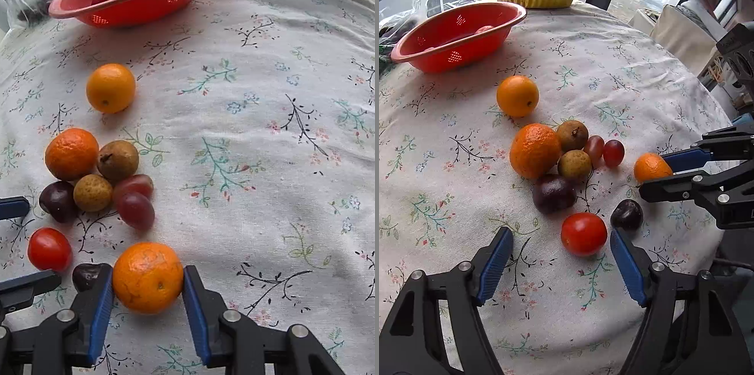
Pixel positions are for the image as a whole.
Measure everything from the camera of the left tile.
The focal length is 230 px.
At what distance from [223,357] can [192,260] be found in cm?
7.2

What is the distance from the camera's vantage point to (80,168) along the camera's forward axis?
0.141 metres

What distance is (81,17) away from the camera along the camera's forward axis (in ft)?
0.581

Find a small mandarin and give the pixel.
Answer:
(147,277)

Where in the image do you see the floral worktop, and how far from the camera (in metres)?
(280, 109), 0.148 metres

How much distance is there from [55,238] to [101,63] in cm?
17.4

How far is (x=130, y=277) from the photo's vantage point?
0.328ft

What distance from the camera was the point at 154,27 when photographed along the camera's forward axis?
0.201 m

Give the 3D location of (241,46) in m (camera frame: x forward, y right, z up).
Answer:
(0.172, 0.051, 0.121)

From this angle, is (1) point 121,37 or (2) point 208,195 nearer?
(2) point 208,195

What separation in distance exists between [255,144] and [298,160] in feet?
0.098

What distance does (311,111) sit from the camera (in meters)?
0.145

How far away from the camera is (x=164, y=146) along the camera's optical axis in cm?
15.8

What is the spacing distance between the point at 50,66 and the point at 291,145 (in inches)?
10.57

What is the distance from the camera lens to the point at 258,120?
0.487 feet

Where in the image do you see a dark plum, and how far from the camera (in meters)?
(88, 275), 0.122 meters

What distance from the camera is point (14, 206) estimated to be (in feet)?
0.486

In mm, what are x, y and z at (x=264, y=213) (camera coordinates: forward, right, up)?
(131, 46, -14)

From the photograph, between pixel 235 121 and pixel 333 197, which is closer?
pixel 333 197

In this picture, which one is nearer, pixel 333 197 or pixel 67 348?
pixel 67 348
